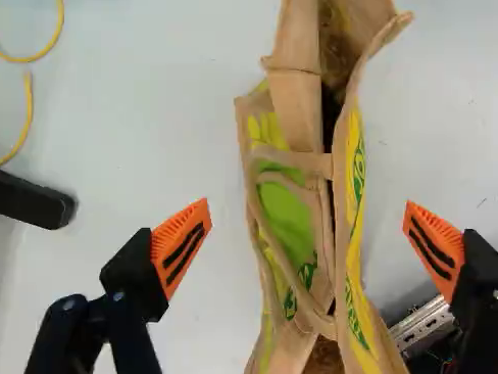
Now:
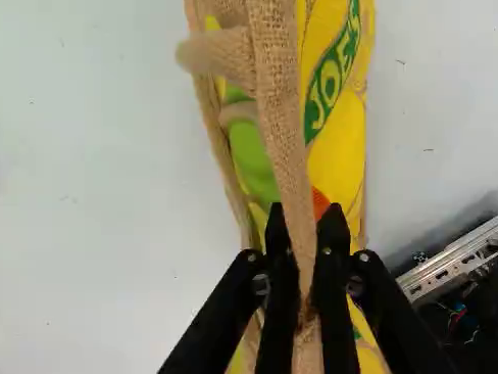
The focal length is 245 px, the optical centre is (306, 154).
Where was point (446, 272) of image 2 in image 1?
[435, 320]
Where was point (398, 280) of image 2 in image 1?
[393, 329]
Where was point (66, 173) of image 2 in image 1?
[129, 220]
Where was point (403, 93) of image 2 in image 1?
[387, 165]
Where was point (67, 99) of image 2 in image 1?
[143, 165]
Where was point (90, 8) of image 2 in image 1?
[172, 107]
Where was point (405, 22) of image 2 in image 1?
[384, 117]
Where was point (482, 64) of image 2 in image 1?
[445, 145]
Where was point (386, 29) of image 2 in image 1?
[370, 121]
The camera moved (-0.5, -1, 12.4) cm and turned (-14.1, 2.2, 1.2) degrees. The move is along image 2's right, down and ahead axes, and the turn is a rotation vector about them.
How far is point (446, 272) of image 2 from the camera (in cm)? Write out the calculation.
Match in image 1: (435, 320)
Lens distortion: small
With the camera's turn undone = (435, 320) rotated by (14.1, -2.2, -1.2) degrees = (411, 239)
Shift in x = 411 - 446 = -35 px
Pixels from centre = 411 - 306 = 105 px
Depth = (focal length × move right - pixels from centre × move ahead) / shift = (245 × (-0.5) - 105 × 12.4) / (-35) = (-122.5 - 1302) / (-35) = -1424.5 / (-35) = 40.7 cm
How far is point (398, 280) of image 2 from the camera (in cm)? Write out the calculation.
Match in image 1: (393, 329)
Lens distortion: small
With the camera's turn undone = (393, 329) rotated by (14.1, -2.2, -1.2) degrees = (375, 247)
Shift in y = 247 - 280 = -33 px
Pixels from centre = 247 - 154 = 93 px
Depth = (focal length × move down - pixels from centre × move ahead) / shift = (245 × (-1) - 93 × 12.4) / (-33) = (-245 - 1153.2) / (-33) = -1398.2 / (-33) = 42.4 cm
